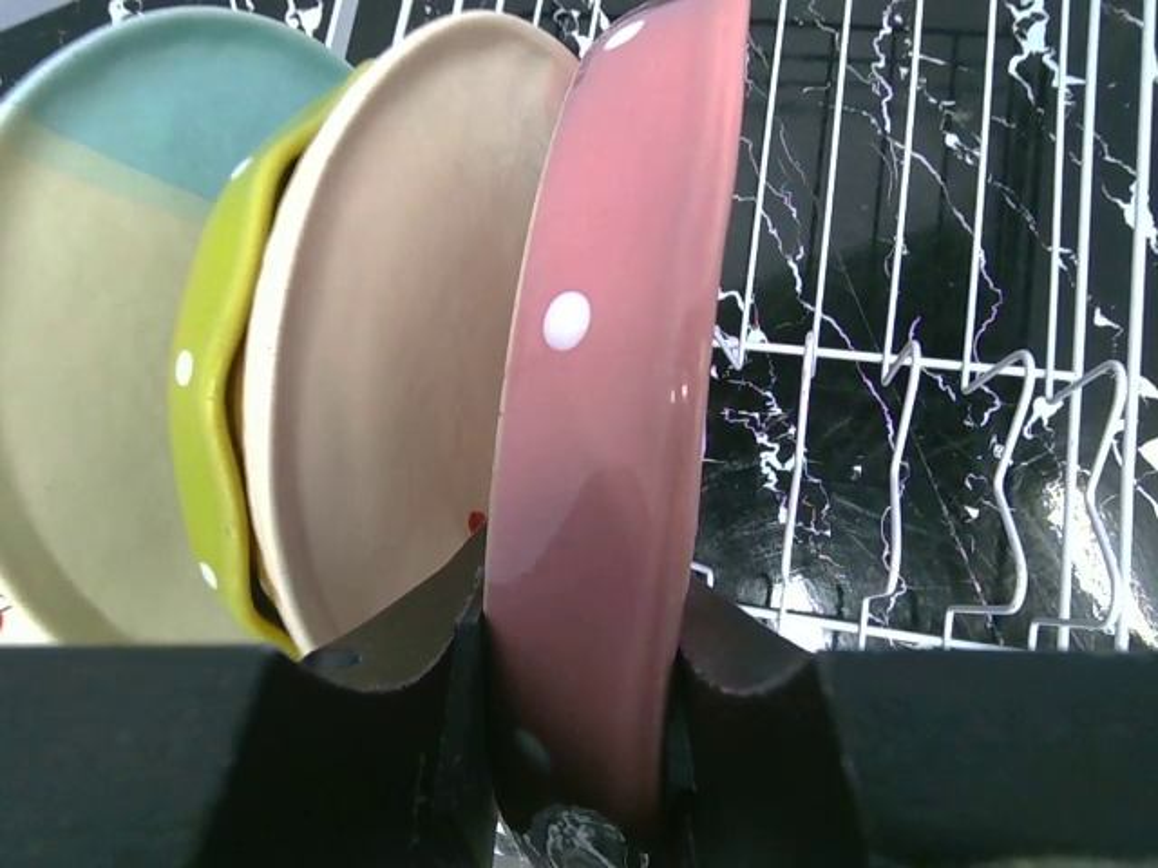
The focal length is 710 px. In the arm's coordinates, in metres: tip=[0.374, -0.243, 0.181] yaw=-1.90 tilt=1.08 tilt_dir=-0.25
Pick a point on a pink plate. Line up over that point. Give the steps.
Pink plate: pixel (616, 362)
Going straight down, the gripper lands at: (572, 532)
Gap right in the image ≈ 0.016 m
Gap up in the image ≈ 0.012 m
Image right, in the arm's axes = (cos(yaw), sin(yaw)) = (cos(-1.90), sin(-1.90)) = (-0.323, -0.946)
Image up, in the arm's axes = (-sin(yaw), cos(yaw)) = (0.946, -0.323)
Move = gap right · image right + gap up · image up = 0.016 · (-0.323, -0.946) + 0.012 · (0.946, -0.323) = (0.006, -0.019) m
Goal = tip + move = (0.374, -0.243) + (0.006, -0.019) = (0.380, -0.262) m
Length of the move = √(0.006² + (-0.019)²) = 0.01992 m
Already lined up (within 0.02 m)? 0.01992 < 0.02, so yes
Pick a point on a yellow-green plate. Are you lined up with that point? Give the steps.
Yellow-green plate: pixel (208, 436)
Going straight down, the gripper lands at: (572, 532)
Gap right in the image ≈ -0.072 m
Gap up in the image ≈ 0.018 m
Image right, in the arm's axes = (cos(yaw), sin(yaw)) = (cos(-1.90), sin(-1.90)) = (-0.323, -0.946)
Image up, in the arm's axes = (-sin(yaw), cos(yaw)) = (0.946, -0.323)
Move = gap right · image right + gap up · image up = -0.072 · (-0.323, -0.946) + 0.018 · (0.946, -0.323) = (0.040, 0.062) m
Goal = tip + move = (0.374, -0.243) + (0.040, 0.062) = (0.414, -0.181) m
Length of the move = √(0.040² + 0.062²) = 0.074 m
Lined up (within 0.02 m)? 0.074 ≥ 0.02, so no
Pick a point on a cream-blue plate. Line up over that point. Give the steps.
Cream-blue plate: pixel (109, 237)
Going straight down, the gripper lands at: (572, 532)
Gap right in the image ≈ -0.114 m
Gap up in the image ≈ 0.070 m
Image right, in the arm's axes = (cos(yaw), sin(yaw)) = (cos(-1.90), sin(-1.90)) = (-0.323, -0.946)
Image up, in the arm's axes = (-sin(yaw), cos(yaw)) = (0.946, -0.323)
Move = gap right · image right + gap up · image up = -0.114 · (-0.323, -0.946) + 0.070 · (0.946, -0.323) = (0.103, 0.085) m
Goal = tip + move = (0.374, -0.243) + (0.103, 0.085) = (0.477, -0.158) m
Length of the move = √(0.103² + 0.085²) = 0.134 m
Already lined up (within 0.02 m)? 0.134 ≥ 0.02, so no
